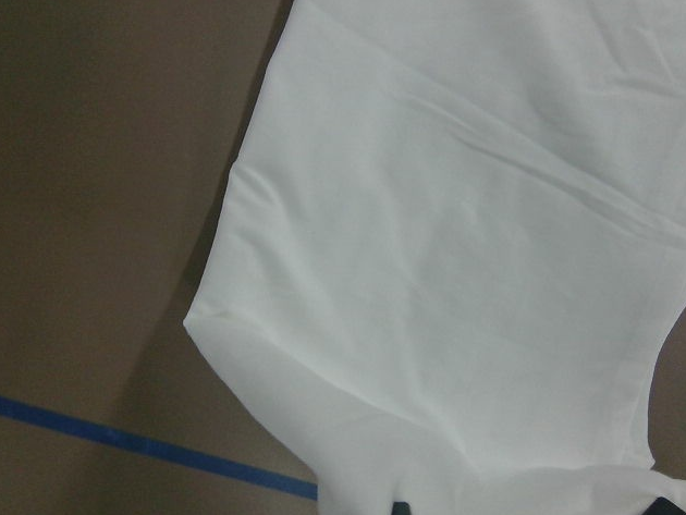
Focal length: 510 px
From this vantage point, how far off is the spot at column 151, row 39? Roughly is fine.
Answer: I'd say 28 cm.
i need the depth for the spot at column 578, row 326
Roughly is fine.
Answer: I'd say 36 cm.
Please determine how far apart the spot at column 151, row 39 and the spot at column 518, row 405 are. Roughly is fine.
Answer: roughly 33 cm
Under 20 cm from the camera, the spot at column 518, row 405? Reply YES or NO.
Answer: NO
